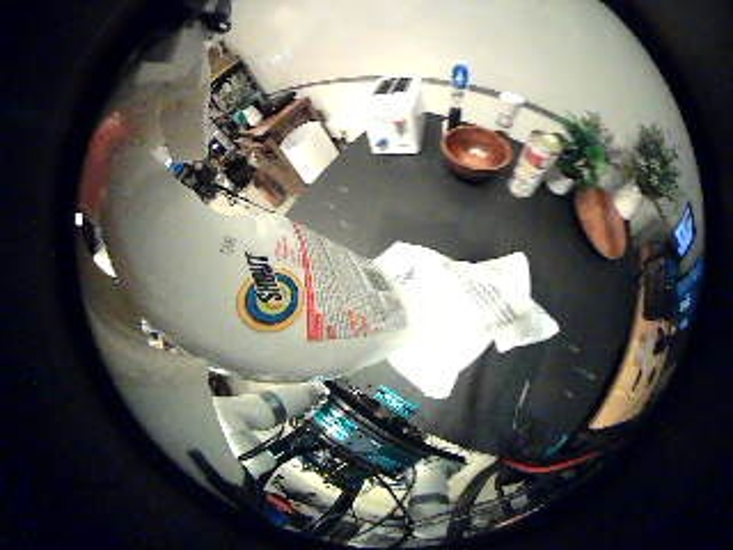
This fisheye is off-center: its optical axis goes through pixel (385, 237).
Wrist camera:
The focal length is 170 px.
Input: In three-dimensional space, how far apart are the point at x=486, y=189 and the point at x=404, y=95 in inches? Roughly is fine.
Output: 14
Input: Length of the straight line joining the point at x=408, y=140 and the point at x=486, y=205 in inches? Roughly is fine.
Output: 11
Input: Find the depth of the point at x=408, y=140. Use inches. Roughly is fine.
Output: 19
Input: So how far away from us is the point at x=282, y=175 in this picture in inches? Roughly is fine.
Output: 46
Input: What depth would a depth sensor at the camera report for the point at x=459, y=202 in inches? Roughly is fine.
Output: 17
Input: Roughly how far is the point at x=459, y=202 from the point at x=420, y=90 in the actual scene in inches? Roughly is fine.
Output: 15
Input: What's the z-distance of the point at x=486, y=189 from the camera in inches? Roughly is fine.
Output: 17
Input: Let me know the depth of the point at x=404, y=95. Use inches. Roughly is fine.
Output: 15
